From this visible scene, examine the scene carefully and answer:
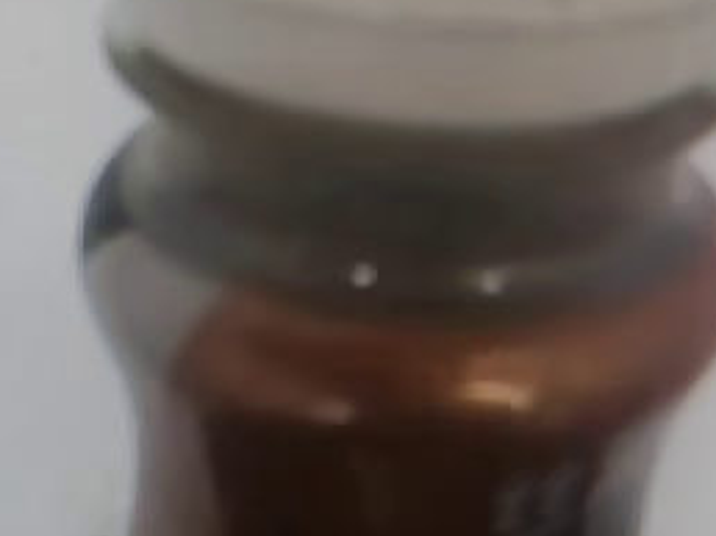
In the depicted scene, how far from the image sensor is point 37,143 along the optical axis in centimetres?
22.1

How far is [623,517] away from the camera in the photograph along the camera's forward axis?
0.714 feet

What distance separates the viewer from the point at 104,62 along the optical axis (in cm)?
22.3

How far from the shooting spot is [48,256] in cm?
22.1

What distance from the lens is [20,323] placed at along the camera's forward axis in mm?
220

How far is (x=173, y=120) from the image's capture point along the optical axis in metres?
0.233

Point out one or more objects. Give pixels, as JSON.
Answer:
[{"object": "coffee", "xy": [417, 476]}]

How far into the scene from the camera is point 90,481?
0.219m
